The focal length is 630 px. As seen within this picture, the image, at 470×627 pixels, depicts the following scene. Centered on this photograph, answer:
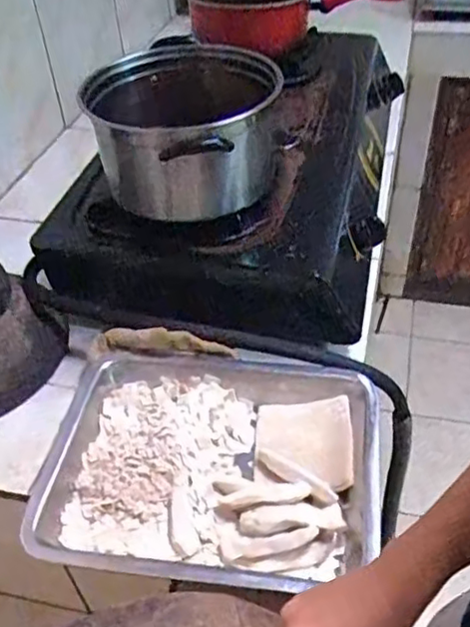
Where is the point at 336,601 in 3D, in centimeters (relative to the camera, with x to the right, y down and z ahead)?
(6.4, 18.0, 37.9)

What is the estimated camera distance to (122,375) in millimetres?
676

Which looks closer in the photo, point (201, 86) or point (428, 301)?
point (201, 86)

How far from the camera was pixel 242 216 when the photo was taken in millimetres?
710

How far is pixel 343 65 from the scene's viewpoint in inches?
43.00

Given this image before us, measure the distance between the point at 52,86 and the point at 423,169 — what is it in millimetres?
985

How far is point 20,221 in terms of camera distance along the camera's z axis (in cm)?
100.1

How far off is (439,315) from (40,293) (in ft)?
4.88

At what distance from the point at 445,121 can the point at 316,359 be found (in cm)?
123.7

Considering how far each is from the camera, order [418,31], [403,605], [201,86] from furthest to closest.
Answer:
[418,31] → [201,86] → [403,605]

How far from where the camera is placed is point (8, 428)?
668 mm

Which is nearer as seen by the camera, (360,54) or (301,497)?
(301,497)

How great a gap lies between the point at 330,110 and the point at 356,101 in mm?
70

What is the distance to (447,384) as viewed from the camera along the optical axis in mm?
1807

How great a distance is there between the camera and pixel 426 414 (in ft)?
5.72

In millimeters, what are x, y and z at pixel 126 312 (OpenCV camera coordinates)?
(-123, -1, 715)

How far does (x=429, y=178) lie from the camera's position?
70.44 inches

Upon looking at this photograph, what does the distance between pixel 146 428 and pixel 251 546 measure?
17.9 cm

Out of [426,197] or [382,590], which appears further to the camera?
[426,197]

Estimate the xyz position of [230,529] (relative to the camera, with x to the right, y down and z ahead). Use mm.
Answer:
(-5, 197, 560)

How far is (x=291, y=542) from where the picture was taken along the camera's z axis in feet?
1.69

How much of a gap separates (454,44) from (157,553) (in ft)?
4.83

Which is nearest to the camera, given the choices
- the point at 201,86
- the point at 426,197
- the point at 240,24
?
the point at 201,86
